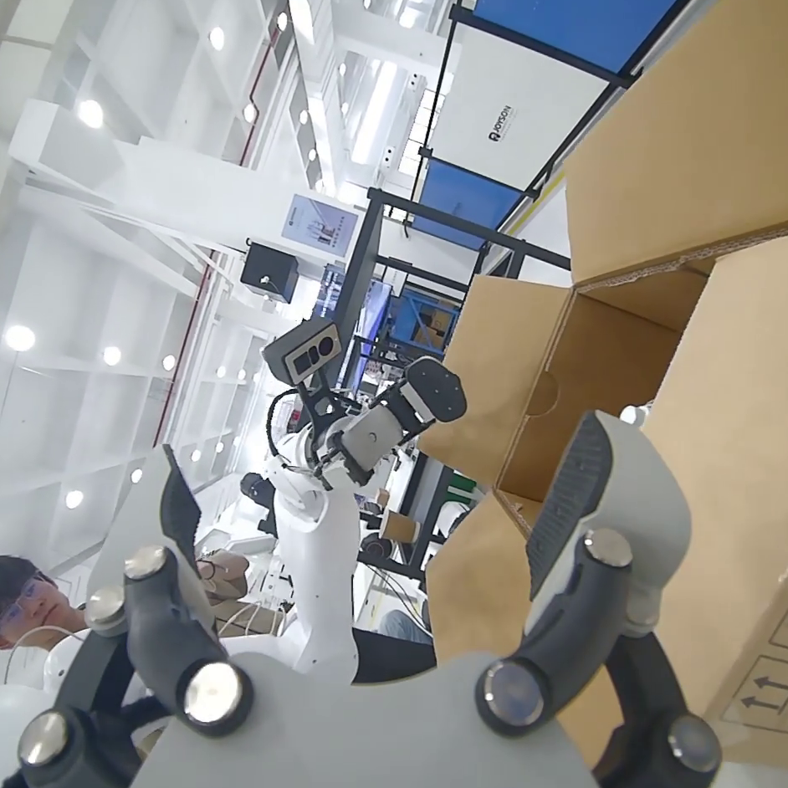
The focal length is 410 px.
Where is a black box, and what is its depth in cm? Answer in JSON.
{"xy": [272, 270], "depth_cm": 341.6}
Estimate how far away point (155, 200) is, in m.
3.13
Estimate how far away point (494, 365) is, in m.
0.44
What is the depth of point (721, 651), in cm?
14.4
